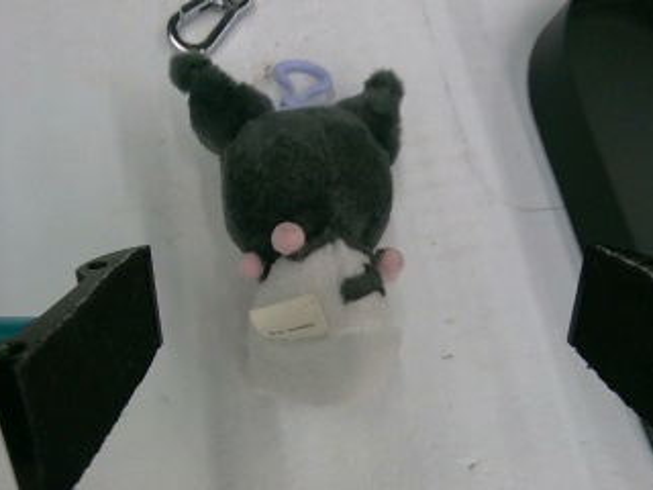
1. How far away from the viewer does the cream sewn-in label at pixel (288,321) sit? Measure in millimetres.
117 millimetres
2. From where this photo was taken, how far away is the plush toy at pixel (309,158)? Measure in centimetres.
13.8 centimetres
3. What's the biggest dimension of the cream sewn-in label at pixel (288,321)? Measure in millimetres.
18 millimetres
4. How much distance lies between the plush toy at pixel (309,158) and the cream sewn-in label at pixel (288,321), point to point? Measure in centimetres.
5.2 centimetres
